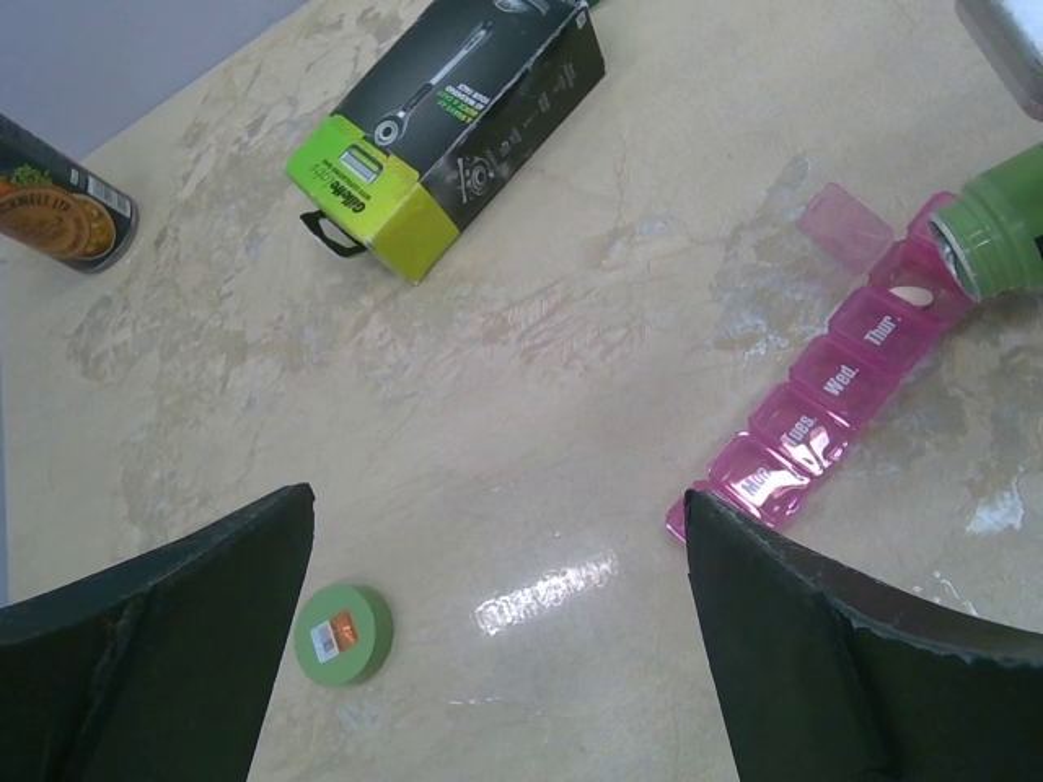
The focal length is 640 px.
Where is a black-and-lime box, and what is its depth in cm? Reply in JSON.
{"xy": [448, 139], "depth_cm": 35.1}
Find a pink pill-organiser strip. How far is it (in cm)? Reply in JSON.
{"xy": [831, 408], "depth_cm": 27.2}
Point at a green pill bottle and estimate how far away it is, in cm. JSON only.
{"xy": [998, 237], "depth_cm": 22.7}
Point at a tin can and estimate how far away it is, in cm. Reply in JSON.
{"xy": [57, 196], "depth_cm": 44.4}
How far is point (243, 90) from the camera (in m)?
0.511
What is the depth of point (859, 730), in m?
0.070
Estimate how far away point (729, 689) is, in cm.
11.4
